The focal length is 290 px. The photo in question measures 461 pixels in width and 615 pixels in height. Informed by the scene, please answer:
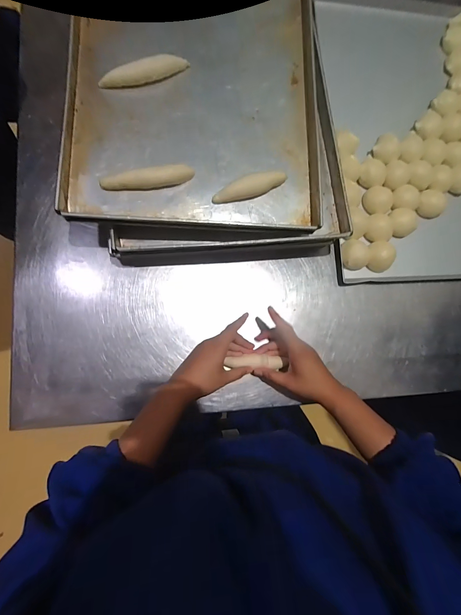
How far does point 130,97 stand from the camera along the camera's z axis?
1.450 ft

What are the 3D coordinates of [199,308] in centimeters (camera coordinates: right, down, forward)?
(-5.3, 0.2, 49.2)

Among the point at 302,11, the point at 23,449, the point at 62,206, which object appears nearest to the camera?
the point at 62,206

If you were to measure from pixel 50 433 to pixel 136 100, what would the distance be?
7.088 ft

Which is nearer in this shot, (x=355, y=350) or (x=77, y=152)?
(x=77, y=152)

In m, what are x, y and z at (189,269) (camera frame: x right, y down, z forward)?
(-0.071, -0.065, 0.491)

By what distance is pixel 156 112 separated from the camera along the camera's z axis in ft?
1.468

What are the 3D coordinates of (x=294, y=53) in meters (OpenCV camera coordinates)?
(0.109, -0.431, 0.486)

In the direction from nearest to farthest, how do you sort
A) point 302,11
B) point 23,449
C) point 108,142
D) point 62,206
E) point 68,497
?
point 68,497
point 62,206
point 108,142
point 302,11
point 23,449

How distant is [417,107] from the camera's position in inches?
23.22

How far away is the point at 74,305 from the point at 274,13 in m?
0.585

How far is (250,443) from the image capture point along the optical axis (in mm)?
332

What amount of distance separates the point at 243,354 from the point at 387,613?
333 mm

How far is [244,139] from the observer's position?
1.513ft

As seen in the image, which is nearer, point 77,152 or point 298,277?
point 77,152

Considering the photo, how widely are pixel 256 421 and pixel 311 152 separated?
0.469 m

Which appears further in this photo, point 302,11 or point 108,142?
point 302,11

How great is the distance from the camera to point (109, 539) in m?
0.283

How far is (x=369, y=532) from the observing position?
20.2cm

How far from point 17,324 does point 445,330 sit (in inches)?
29.31

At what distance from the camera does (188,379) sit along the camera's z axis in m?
0.401

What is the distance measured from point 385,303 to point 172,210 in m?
0.414

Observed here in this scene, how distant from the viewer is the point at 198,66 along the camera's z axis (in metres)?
0.462
